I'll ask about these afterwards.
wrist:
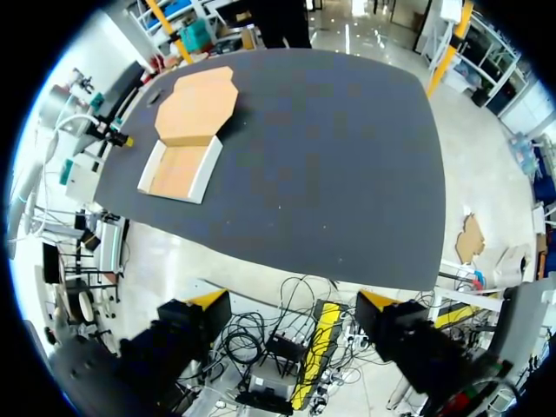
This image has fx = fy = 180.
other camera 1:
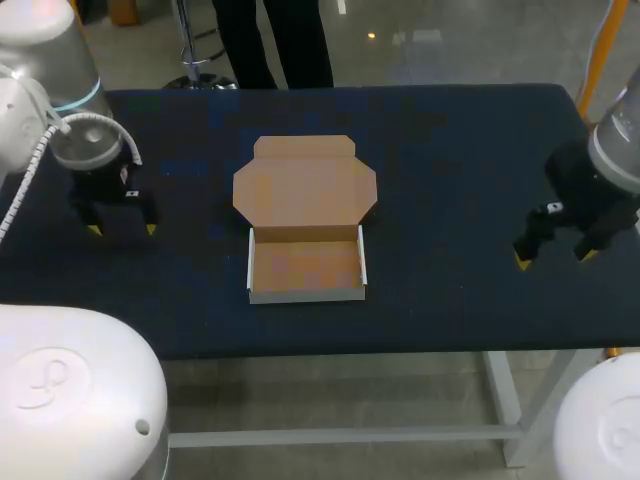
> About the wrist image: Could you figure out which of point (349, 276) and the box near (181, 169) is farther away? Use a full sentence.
For point (349, 276) versus the box near (181, 169), the deeper object is the box near (181, 169).
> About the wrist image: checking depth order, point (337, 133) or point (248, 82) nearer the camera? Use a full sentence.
From the camera's viewpoint, the closer of point (337, 133) and point (248, 82) is point (337, 133).
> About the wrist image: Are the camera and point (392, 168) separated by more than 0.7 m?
No.
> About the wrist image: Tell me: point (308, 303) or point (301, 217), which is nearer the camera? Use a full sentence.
Of point (308, 303) and point (301, 217), the shallower in depth is point (301, 217).
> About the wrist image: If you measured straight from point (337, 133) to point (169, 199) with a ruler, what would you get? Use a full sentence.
The actual distance between point (337, 133) and point (169, 199) is close to 0.405 m.
